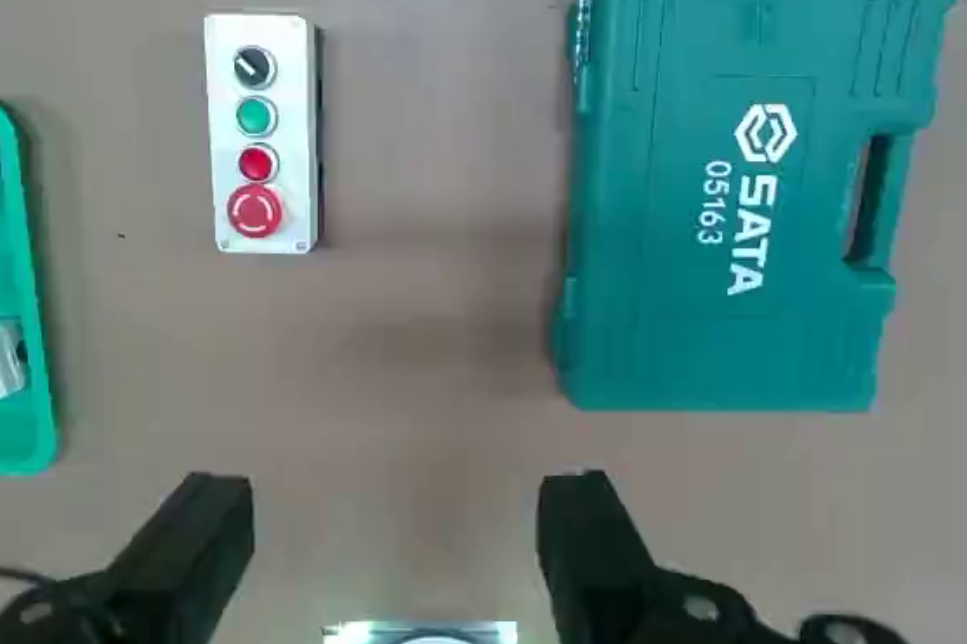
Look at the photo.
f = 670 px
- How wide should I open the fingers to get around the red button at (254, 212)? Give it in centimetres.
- It's about 3.8 cm across.
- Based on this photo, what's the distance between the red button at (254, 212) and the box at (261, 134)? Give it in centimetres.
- Close to 5.6 cm.
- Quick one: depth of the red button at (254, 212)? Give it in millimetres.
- About 479 mm.
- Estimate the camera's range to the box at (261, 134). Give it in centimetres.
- Approximately 47.6 cm.
